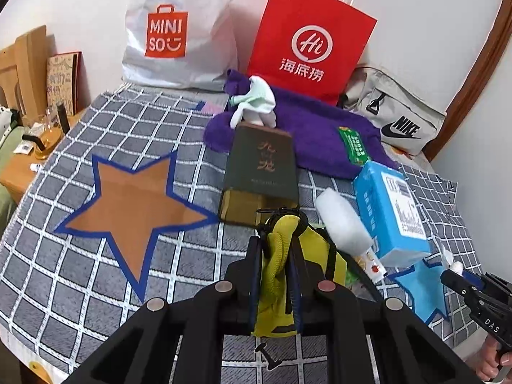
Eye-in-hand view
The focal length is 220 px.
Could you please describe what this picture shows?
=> A black robotic gripper reaches over a grey checked cloth with star shapes, where shopping bags, a purple cloth, boxes and a yellow-and-black item are laid out.
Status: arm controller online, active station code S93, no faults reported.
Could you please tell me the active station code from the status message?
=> S93
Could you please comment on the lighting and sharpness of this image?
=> The scene is brightly and fairly evenly lit, and most items look reasonably clear.
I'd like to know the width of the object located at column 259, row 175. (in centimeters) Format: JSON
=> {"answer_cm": 7.7}
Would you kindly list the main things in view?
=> Bags, purple cloth, dark box-like object, blue-and-white box, yellow item, checked cloth, star shapes, black gripper
